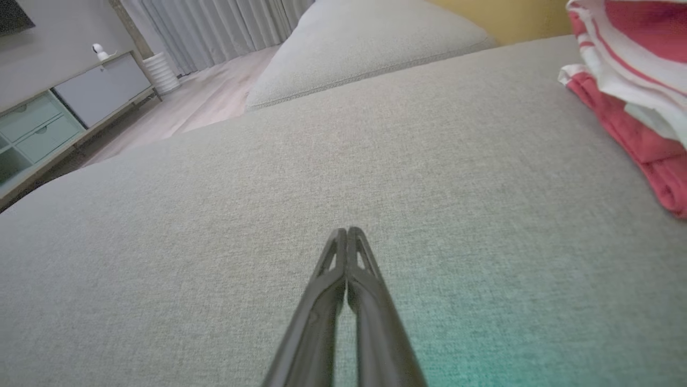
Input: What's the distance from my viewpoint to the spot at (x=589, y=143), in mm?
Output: Estimated at 161 mm.
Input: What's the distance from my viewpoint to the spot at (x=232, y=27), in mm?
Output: Estimated at 2977 mm.
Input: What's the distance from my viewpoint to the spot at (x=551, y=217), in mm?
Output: Estimated at 134 mm.
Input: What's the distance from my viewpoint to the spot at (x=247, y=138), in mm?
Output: Estimated at 291 mm.
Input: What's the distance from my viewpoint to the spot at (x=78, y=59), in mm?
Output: Estimated at 2049 mm.
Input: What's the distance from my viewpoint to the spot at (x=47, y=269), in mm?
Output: Estimated at 229 mm.
